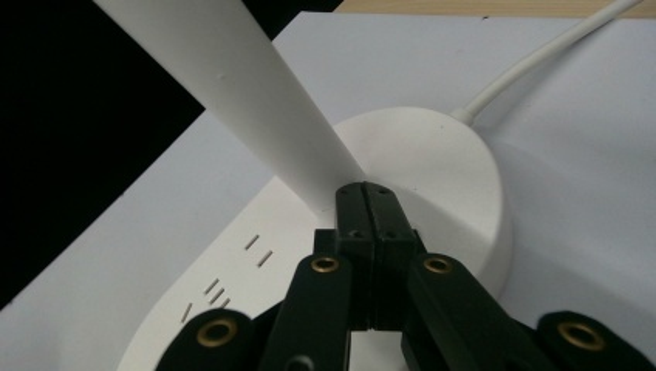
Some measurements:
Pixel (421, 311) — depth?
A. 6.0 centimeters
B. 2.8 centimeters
A
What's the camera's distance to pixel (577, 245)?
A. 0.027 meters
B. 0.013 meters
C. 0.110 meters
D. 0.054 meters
C
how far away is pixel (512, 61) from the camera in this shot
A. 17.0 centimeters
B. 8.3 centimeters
A
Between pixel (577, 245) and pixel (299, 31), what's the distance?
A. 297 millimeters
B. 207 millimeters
A
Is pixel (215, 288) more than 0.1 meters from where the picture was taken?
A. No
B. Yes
B
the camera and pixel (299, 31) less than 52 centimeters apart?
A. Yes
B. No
A
